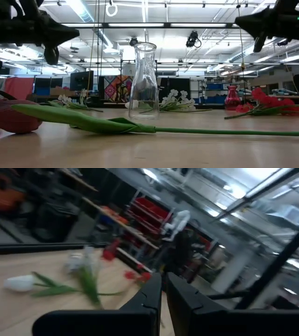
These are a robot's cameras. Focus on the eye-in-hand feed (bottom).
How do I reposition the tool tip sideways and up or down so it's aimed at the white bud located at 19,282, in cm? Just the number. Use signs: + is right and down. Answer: (-25.5, +9.1)
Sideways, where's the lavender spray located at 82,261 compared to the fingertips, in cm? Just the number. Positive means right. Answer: -21.4
